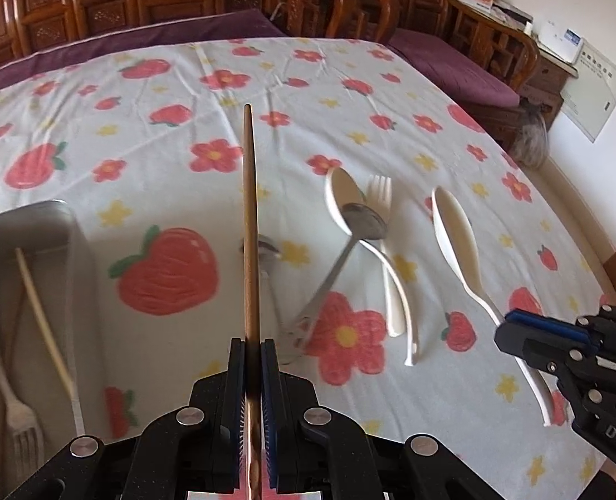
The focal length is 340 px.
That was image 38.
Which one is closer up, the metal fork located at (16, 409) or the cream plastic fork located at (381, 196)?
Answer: metal fork
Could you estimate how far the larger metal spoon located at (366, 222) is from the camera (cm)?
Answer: 28.5
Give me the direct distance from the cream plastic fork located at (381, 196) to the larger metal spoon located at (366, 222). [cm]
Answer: 5.3
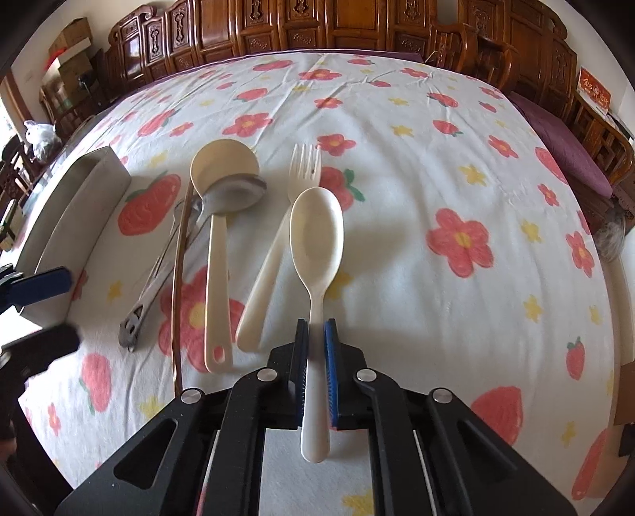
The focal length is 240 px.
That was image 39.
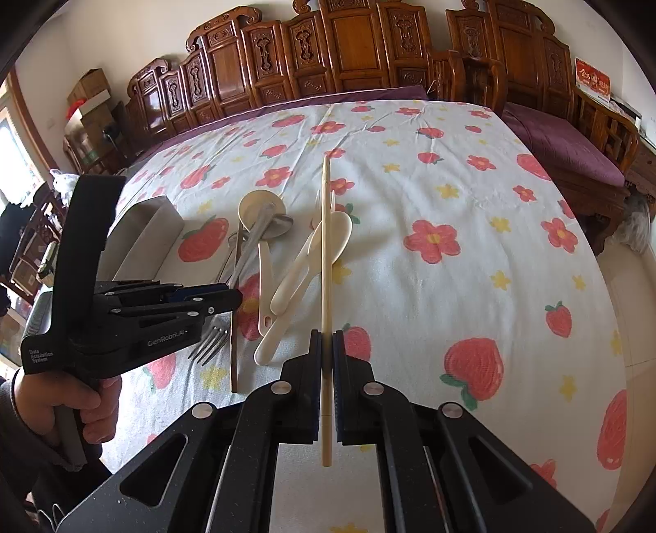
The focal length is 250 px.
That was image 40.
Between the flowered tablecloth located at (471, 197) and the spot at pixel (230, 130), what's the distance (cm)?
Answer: 62.3
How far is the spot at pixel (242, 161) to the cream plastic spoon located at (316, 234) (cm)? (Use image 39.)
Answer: 9.2
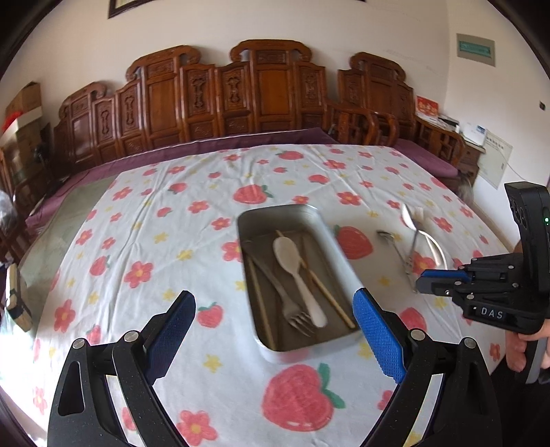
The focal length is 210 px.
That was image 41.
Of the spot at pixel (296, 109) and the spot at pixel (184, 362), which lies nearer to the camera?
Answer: spot at pixel (184, 362)
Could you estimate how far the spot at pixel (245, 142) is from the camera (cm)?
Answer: 104.6
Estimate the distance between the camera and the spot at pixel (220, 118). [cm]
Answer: 111.5
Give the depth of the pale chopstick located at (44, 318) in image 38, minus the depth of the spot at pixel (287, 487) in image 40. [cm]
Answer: 6.0
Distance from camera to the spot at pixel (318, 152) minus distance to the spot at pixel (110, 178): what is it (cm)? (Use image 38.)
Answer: 6.8
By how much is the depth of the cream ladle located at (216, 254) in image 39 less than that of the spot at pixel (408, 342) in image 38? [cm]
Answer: 9.6
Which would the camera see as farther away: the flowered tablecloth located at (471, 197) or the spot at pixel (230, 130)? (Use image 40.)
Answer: spot at pixel (230, 130)
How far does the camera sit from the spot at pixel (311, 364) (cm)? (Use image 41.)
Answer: 19.7
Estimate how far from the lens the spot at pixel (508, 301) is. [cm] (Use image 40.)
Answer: 17.2
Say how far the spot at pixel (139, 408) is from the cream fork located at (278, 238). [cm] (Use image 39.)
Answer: 15.1
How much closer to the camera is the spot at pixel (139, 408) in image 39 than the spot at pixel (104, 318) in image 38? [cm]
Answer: 9.8
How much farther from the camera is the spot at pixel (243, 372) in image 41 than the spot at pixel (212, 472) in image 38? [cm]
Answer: 12.8
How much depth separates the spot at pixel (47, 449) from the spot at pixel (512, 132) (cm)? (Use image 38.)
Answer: 95.0
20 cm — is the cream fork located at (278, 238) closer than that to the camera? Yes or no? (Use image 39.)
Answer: Yes.
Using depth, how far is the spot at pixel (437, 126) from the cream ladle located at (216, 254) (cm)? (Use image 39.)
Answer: 26.0
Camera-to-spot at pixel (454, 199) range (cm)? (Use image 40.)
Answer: 25.2
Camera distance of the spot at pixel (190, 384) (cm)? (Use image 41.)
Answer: 17.3
